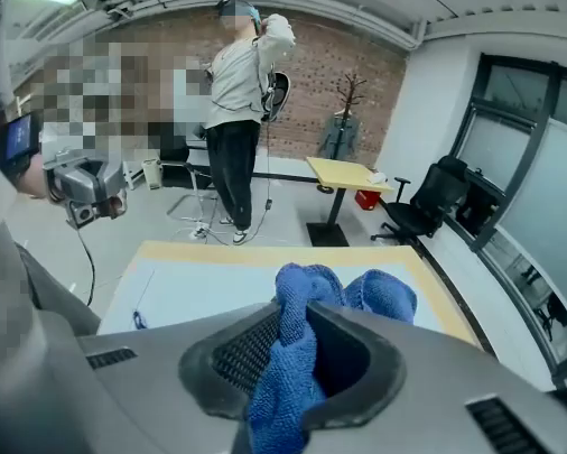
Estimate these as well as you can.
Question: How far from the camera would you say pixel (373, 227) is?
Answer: Pixel (373, 227) sits about 2098 millimeters away.

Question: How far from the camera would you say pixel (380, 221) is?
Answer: Pixel (380, 221) sits about 2224 millimeters away.

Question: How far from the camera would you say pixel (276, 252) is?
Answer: Pixel (276, 252) sits about 573 millimeters away.

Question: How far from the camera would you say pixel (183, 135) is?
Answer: Pixel (183, 135) sits about 1661 millimeters away.

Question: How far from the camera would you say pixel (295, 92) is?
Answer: Pixel (295, 92) sits about 2035 millimeters away.

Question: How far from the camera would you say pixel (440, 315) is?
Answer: Pixel (440, 315) sits about 377 millimeters away.

